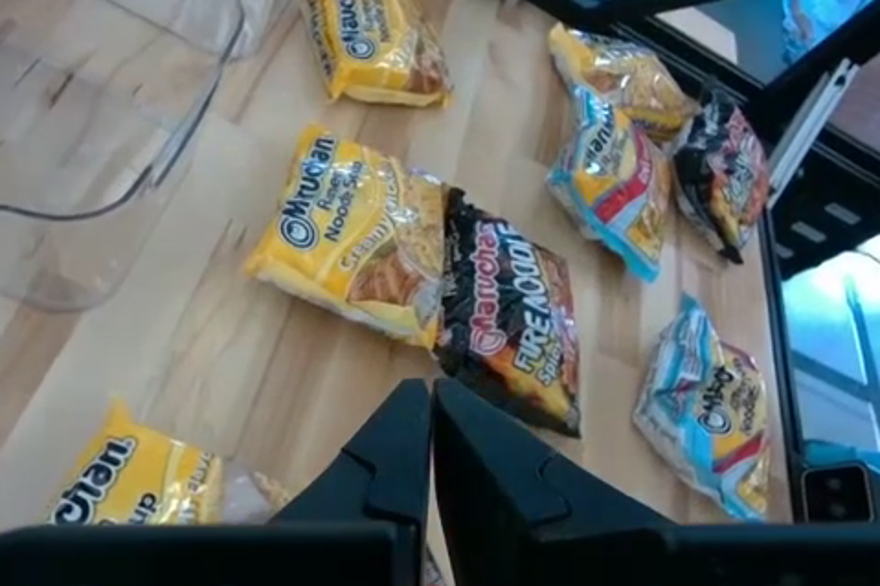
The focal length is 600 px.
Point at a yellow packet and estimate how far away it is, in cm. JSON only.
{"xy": [149, 480], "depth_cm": 25.3}
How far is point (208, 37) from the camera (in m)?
0.42
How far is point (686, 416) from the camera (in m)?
0.38
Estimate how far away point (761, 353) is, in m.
0.50
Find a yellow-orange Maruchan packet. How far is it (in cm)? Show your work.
Pixel: (373, 39)
Endpoints: (311, 36), (434, 36)
Span in the image = 434 - 311 = 123 px
Real span ≈ 9.5 cm
Depth = focal length * real span / span in the image = 600 * 9.5 / 123 = 46.3 cm
